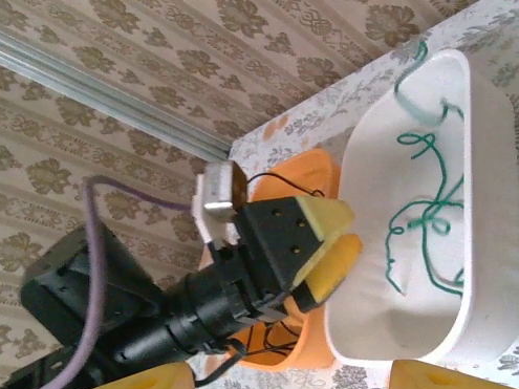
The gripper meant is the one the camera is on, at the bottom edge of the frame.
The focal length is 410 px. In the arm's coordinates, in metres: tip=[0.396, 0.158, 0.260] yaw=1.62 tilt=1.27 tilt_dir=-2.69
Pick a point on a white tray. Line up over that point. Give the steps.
White tray: pixel (379, 326)
Spot straight below the gripper: right of the picture
Offset right in the picture ≈ -0.145 m
Offset up in the picture ≈ 0.116 m
Picture right, in the arm's axes = (cos(yaw), sin(yaw)) = (cos(1.62), sin(1.62)) = (-0.049, 0.999)
Picture up, in the arm's axes = (-sin(yaw), cos(yaw)) = (-0.999, -0.049)
Move = offset right × picture right + offset up × picture up = -0.145 × (-0.049, 0.999) + 0.116 × (-0.999, -0.049) = (-0.109, -0.151) m
Goal = tip + move = (0.396, 0.158) + (-0.109, -0.151) = (0.287, 0.007) m
Length of the move = √((-0.109)² + (-0.151)²) = 0.186 m
Lined up before moving (within 0.02 m)? 0.186 ≥ 0.02, so no
